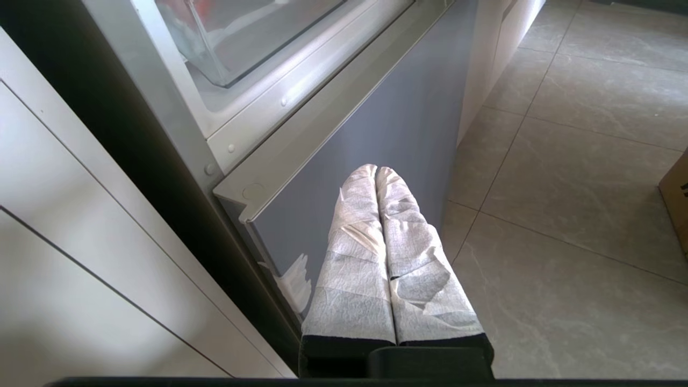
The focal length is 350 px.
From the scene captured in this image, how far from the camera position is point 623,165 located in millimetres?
1270

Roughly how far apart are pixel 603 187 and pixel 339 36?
1.233 m

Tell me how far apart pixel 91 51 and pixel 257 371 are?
0.442 metres

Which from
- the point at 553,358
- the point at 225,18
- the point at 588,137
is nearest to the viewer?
the point at 225,18

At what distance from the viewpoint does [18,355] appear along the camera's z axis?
8.12 inches

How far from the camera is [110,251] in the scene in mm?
236

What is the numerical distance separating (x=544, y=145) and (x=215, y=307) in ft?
4.635

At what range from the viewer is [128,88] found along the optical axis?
0.663ft

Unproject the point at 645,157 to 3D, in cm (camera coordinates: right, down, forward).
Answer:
(111.8, -15.2, 127.9)

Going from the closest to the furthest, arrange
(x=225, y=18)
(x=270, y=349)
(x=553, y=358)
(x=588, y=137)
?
(x=225, y=18) < (x=270, y=349) < (x=553, y=358) < (x=588, y=137)

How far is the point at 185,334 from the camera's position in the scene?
33.1 cm

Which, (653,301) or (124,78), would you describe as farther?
(653,301)

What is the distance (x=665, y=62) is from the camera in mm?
1610

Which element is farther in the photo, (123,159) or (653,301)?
(653,301)

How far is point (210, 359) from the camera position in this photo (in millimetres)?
380

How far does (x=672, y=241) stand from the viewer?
1.061 m

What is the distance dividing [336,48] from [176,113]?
0.236 metres

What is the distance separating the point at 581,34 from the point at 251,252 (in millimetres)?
2222

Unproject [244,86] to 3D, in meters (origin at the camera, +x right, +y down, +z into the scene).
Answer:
(-0.089, -0.099, 0.309)

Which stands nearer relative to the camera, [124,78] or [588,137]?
[124,78]

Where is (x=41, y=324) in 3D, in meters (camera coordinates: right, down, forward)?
(-0.185, 0.077, 0.212)

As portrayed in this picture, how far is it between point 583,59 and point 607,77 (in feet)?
0.539

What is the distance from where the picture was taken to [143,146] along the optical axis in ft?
0.797
